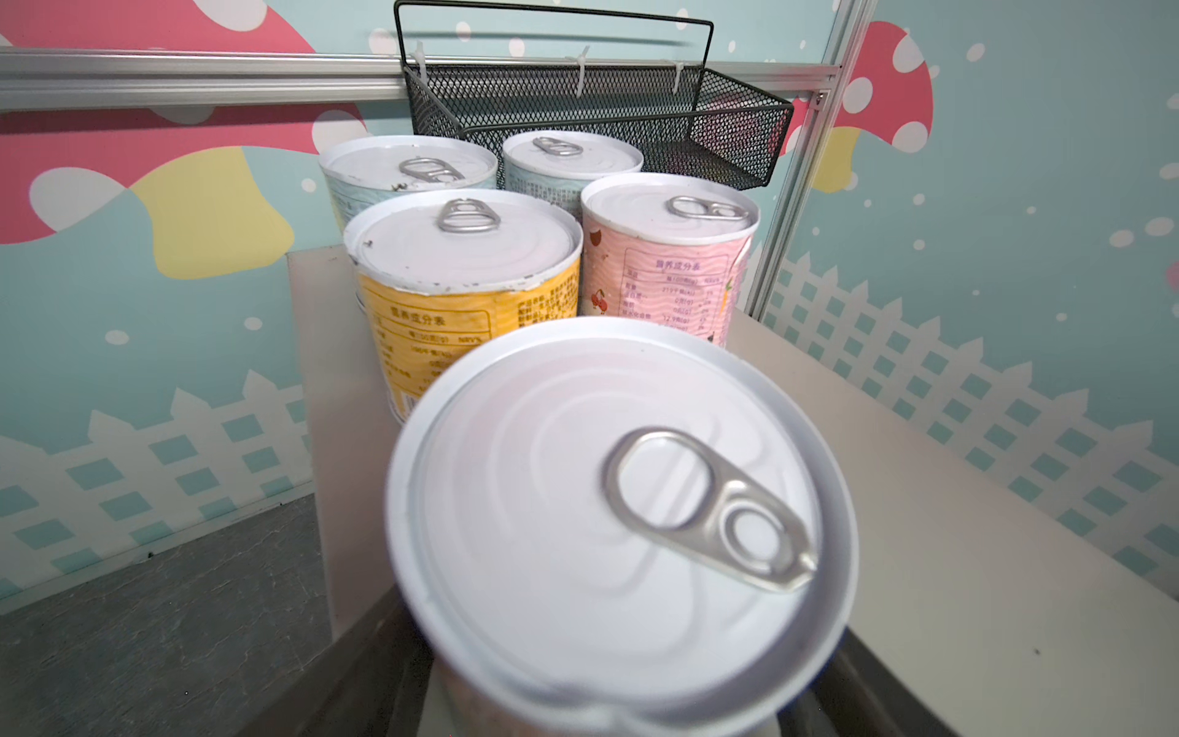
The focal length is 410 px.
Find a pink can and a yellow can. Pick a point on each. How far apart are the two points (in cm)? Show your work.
Pink can: pixel (669, 228), depth ≈ 15.9 cm
Yellow can: pixel (468, 259), depth ≈ 12.7 cm
Difference across the image ≈ 7.0 cm
Depth difference = 15.9 - 12.7 = 3.2 cm
Straight-line distance = sqrt(difference across the image^2 + depth difference^2) = sqrt(7.0^2 + 3.2^2) = 7.7 cm
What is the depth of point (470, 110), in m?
0.410
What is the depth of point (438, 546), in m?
0.070
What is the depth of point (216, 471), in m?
0.479
